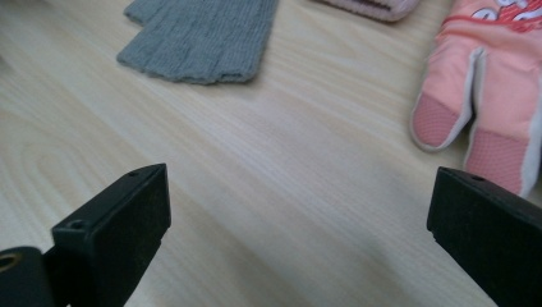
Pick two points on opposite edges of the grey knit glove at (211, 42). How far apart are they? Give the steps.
True size ≈ 9.0 cm
Opposite edges: (131, 42), (266, 42)
Size in the image = 266 - 131 = 135 px
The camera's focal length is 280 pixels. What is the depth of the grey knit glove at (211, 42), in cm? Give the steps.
Distance from the camera = focal length × true size / size in the image = 280 × 9.0 / 135 = 18.7 cm
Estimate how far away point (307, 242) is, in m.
0.12
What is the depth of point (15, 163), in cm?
14.9
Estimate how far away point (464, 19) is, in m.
0.15
